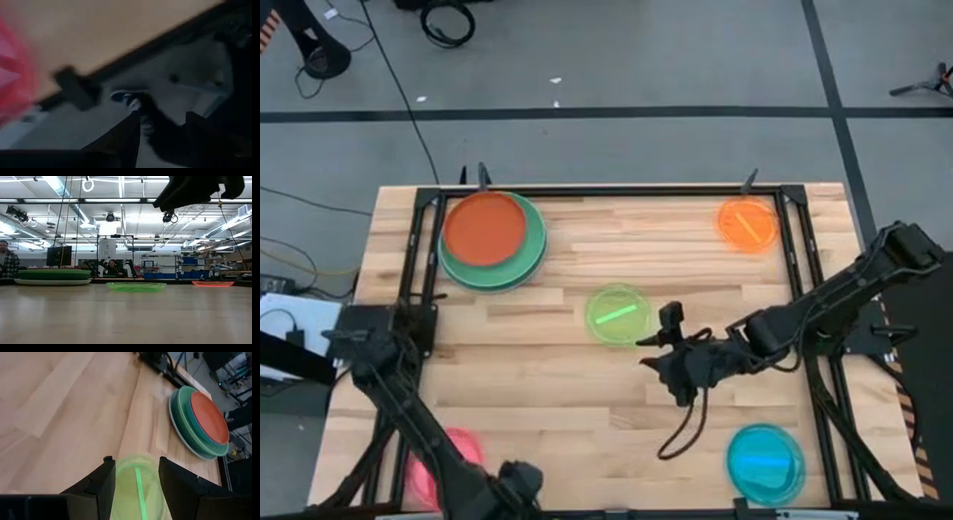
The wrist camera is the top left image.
### gripper has to go right for the pink plate @ (4, 75)?
no

### fingertips to the pink plate @ (4, 75), forward component along the gripper's axis only? Give it in centimeters.
Roughly 8.2 cm ahead of the tips.

